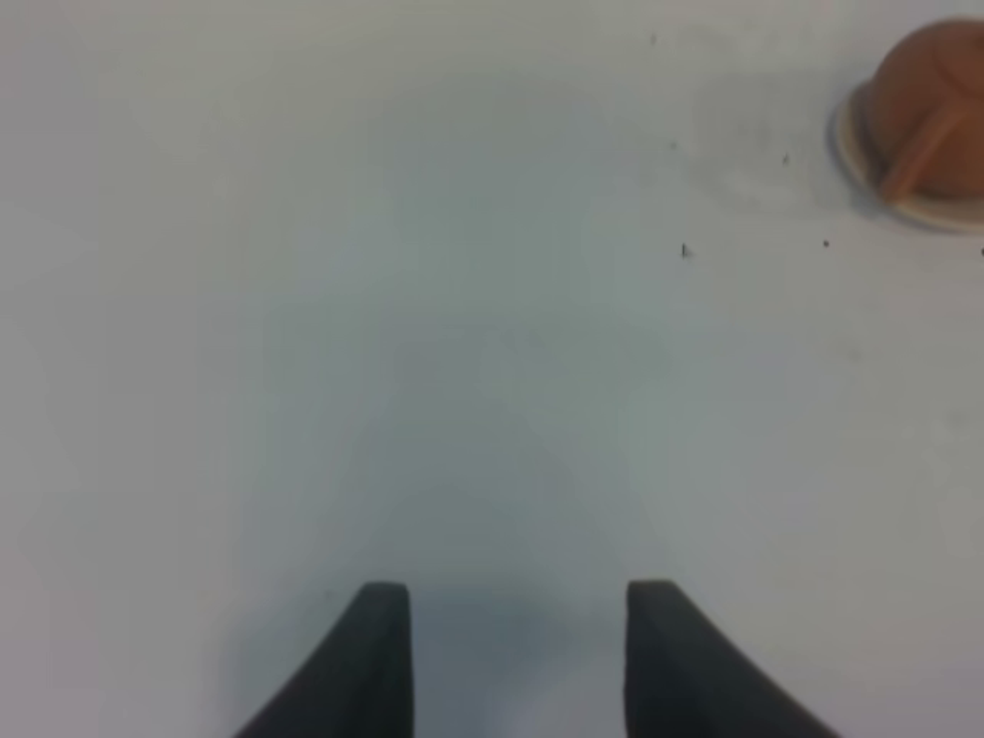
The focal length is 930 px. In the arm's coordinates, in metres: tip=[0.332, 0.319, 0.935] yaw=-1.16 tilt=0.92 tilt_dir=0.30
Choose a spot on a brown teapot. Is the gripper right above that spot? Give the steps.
Brown teapot: pixel (930, 105)
Spot straight below the gripper: below the image
Offset right in the image: about 0.216 m
Offset up in the image: about 0.277 m
Image right, in the arm's axes = (cos(yaw), sin(yaw)) = (cos(-1.16), sin(-1.16)) = (0.399, -0.917)
Image up, in the arm's axes = (-sin(yaw), cos(yaw)) = (0.917, 0.399)
Move = offset right * image right + offset up * image up = 0.216 * (0.399, -0.917) + 0.277 * (0.917, 0.399) = (0.340, -0.088) m
New position = tip + move = (0.332, 0.319) + (0.340, -0.088) = (0.672, 0.231) m
Distance to move = sqrt(0.340^2 + (-0.088)^2) = 0.351 m
Lined up (within 0.02 m)? 0.351 >= 0.02, so no
